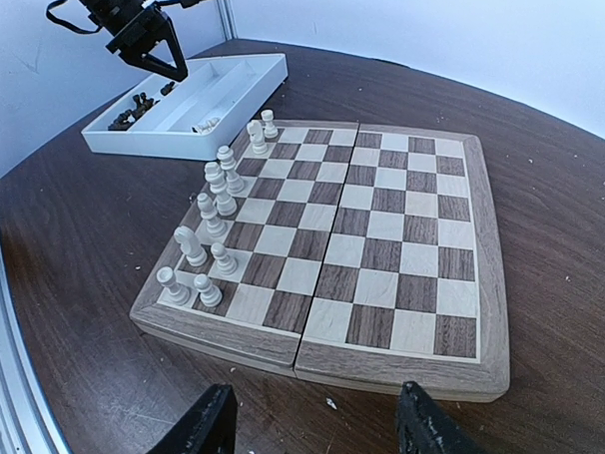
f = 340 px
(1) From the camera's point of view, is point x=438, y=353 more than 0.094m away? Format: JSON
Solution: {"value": true}
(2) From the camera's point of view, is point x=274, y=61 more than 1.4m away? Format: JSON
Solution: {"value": false}
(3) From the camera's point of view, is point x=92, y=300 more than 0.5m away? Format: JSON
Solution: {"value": false}
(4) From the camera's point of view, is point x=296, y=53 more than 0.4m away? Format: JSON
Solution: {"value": true}
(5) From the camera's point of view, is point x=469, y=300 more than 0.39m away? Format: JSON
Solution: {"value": false}
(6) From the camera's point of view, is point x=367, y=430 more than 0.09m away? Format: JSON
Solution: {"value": true}
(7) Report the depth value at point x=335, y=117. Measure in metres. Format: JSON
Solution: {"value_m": 0.450}
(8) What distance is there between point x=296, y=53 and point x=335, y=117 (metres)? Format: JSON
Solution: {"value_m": 0.303}
